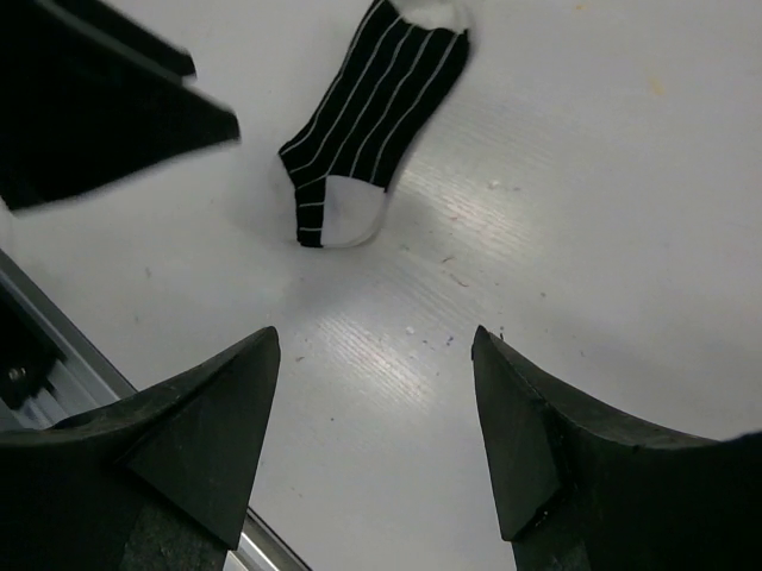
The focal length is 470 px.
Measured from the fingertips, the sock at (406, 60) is 24cm away.
